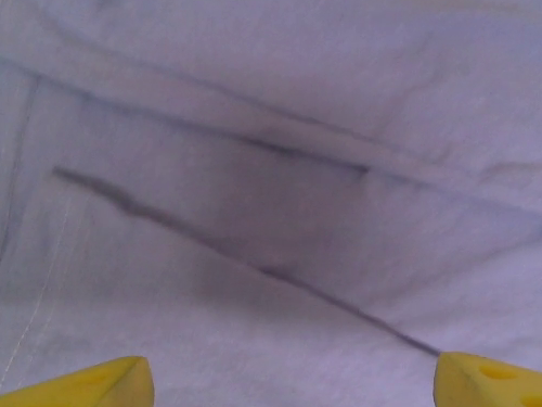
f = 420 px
What's the straight distance from point (482, 141) over to point (189, 283)? Answer in a sentence. The real-world distance between point (482, 141) and point (189, 283) is approximately 12.9 centimeters.
what is distance of point (452, 189) to the camera
Answer in a sentence. Relative to the camera, point (452, 189) sits at a depth of 16.4 centimeters.
please estimate depth for point (283, 330)
Answer in a sentence. Relative to the camera, point (283, 330) sits at a depth of 15.9 centimeters.
What is the true 3D distance from point (408, 350) to point (452, 189)? Answer in a sentence. In the real scene, point (408, 350) and point (452, 189) are separated by 6.5 centimeters, point to point.
What distance separates point (160, 399) from the camera? Answer in a sentence. From the viewpoint of this photo, point (160, 399) is 15.7 centimeters away.
Depth of point (482, 141) from the viewer? Answer in a sentence. Point (482, 141) is at a depth of 16.6 centimeters.
